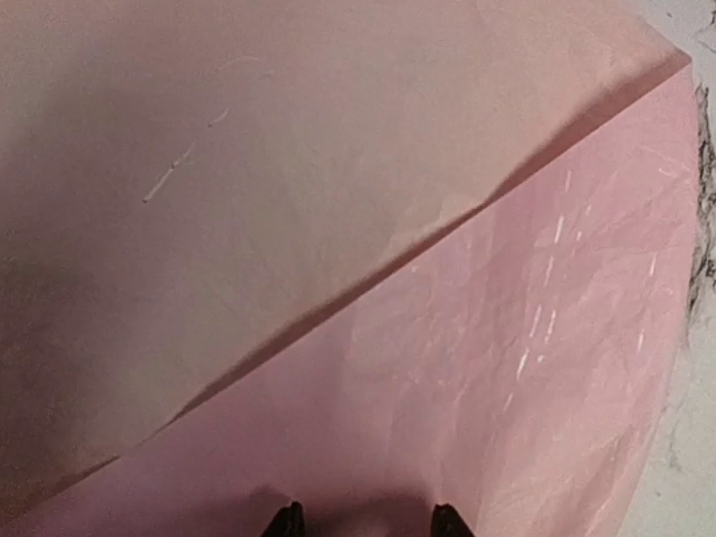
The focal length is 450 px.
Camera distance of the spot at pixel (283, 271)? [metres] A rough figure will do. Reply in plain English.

From the lens, the spot at pixel (283, 271) is about 0.10 metres away.

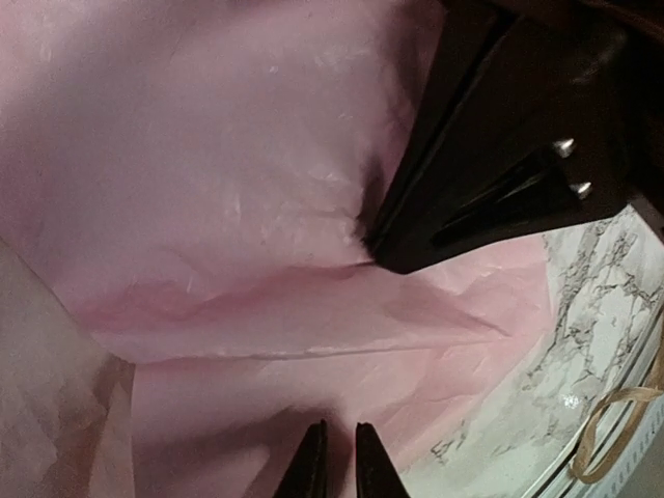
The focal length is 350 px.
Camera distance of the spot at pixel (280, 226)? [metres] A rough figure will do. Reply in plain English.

From the lens, the spot at pixel (280, 226) is about 0.11 metres away.

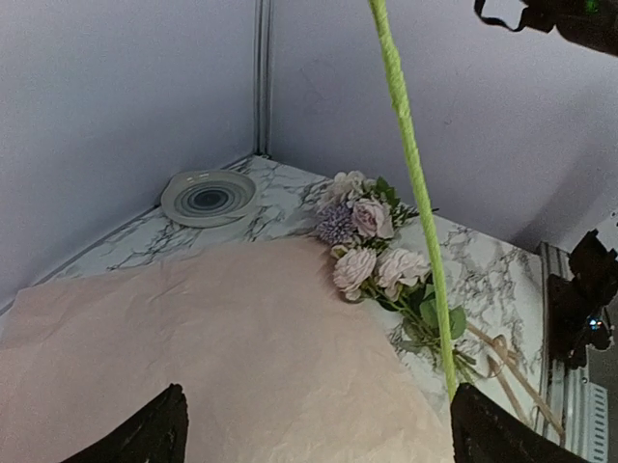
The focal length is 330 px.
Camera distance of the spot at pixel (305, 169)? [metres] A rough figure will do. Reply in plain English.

From the lens, the spot at pixel (305, 169) is about 0.82 metres away.

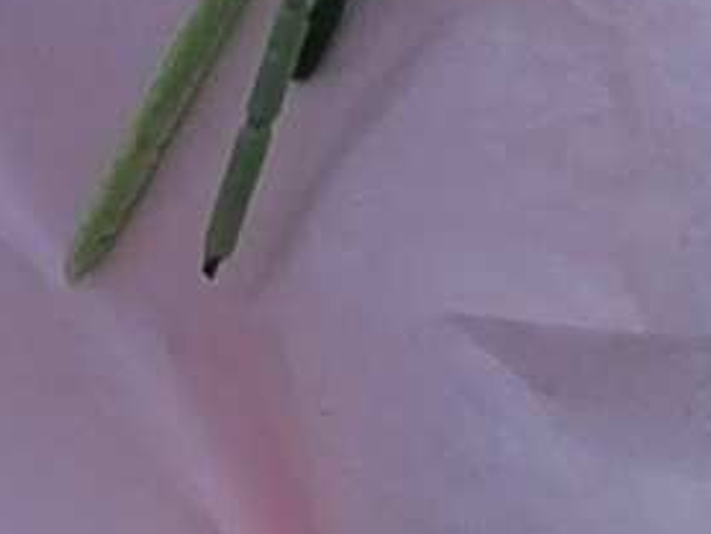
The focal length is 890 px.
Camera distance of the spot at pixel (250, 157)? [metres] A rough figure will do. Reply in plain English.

From the lens, the spot at pixel (250, 157) is about 0.15 metres away.

